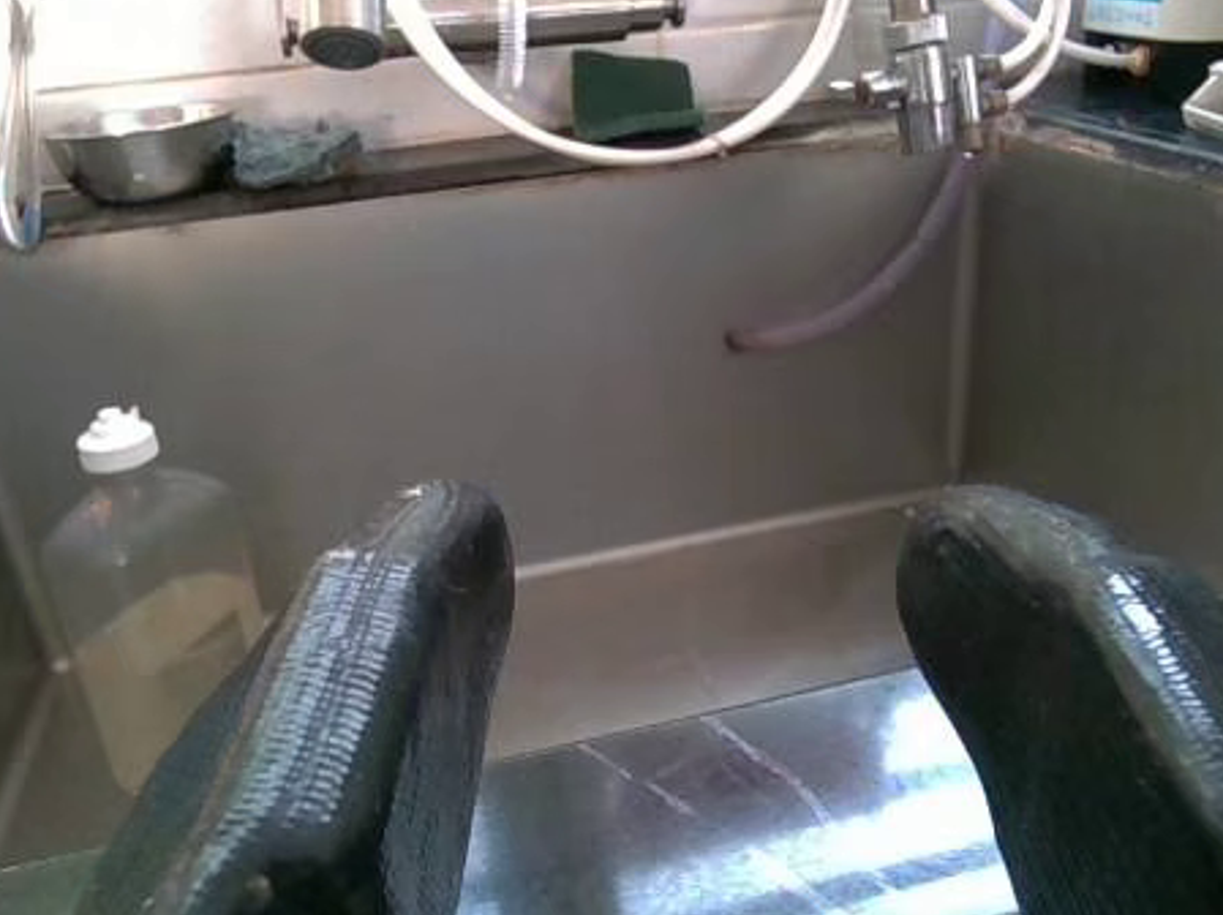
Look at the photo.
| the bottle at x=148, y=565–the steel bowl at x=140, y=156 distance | 177 mm |
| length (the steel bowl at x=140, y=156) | 73 mm |
